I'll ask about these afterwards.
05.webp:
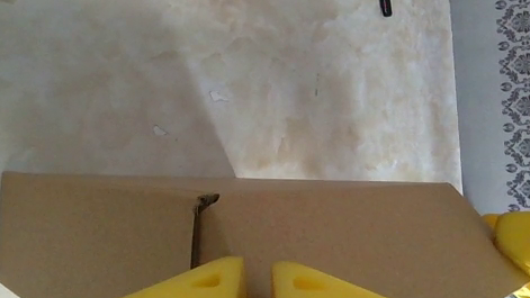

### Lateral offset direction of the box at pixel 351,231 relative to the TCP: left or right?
right

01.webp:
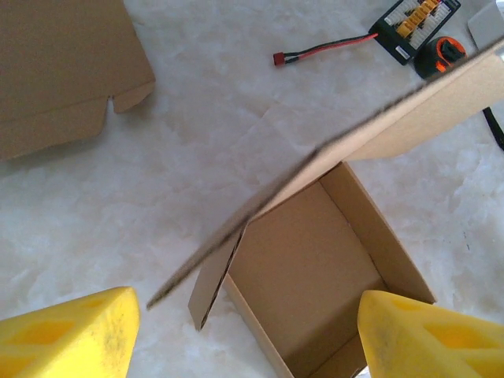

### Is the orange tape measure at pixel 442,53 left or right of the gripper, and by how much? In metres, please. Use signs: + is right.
0.238

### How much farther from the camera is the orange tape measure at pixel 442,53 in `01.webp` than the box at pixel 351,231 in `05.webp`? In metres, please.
0.243

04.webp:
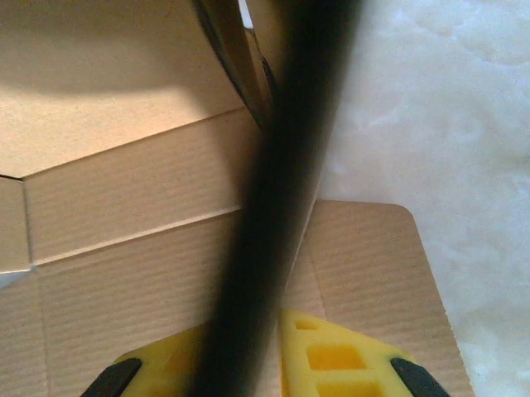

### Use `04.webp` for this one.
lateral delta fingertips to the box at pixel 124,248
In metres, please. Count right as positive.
-0.073

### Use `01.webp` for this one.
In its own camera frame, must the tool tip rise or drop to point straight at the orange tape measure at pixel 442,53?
up

